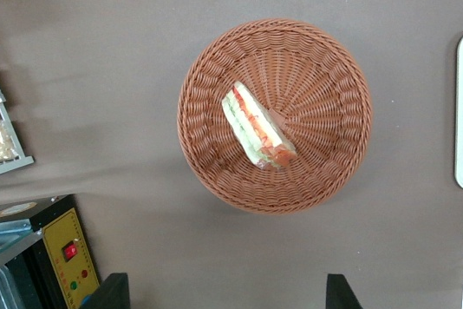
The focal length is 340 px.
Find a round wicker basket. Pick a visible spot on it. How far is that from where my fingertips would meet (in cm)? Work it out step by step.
Where the fingertips would meet: pixel (230, 279), depth ≈ 16.3 cm
Round wicker basket: pixel (322, 88), depth ≈ 53.0 cm
Forward = object depth - fingertip depth = 53.0 - 16.3 = 36.7 cm
Right of the fingertips ≈ 11.8 cm
Down from the fingertips ≈ -18.2 cm
Distance = sqrt(forward^2 + right^2 + down^2) = sqrt(36.7^2 + 11.8^2 + (-18.2)^2) = 42.6 cm
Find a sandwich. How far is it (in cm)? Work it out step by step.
Pixel: (257, 128)
Edge pixels: (238, 141), (270, 116)
Apparent size = sqrt((270 - 238)^2 + (141 - 116)^2) = 41 px
Actual size ≈ 5.5 cm
Distance = focal length * actual size / apparent size = 340 * 5.5 / 41 = 45.6 cm
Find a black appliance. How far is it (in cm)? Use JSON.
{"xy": [63, 254], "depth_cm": 54.4}
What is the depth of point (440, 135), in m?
0.558
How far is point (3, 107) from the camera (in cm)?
54.7
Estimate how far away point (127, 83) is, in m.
0.551
